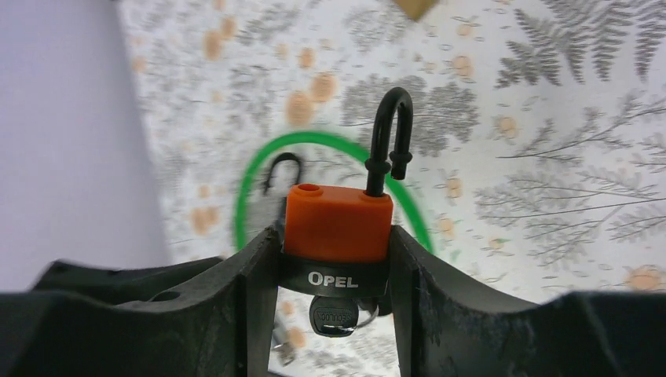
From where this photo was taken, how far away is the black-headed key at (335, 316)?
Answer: around 14.9 cm
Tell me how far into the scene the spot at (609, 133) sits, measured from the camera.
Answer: around 21.6 cm
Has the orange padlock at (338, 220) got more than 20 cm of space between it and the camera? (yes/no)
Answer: no
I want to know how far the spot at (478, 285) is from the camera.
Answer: around 8.4 cm
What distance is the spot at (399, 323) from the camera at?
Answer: around 11.3 cm
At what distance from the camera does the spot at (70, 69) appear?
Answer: around 60.8 cm
